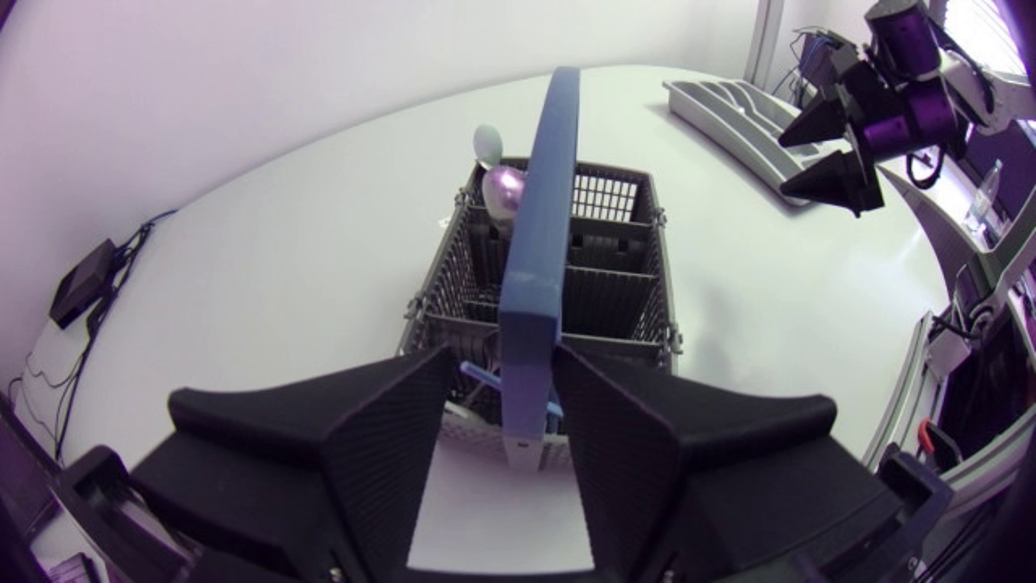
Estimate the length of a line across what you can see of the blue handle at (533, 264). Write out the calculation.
True size ≈ 1.7 cm
Opposite edges: (506, 262), (564, 268)
Apparent size = √((564 − 506)² + (268 − 262)²) = 58 px
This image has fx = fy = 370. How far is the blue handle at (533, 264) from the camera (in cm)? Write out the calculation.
Depth = focal length × true size ÷ apparent size = 370 × 1.7 ÷ 58 = 10.8 cm
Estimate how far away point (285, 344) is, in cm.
32.7
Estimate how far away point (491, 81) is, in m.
0.73
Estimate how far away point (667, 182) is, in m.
0.47
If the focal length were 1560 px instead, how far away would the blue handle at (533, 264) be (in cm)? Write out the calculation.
Depth = focal length × true size ÷ apparent size = 1560 × 1.7 ÷ 58 = 45.7 cm
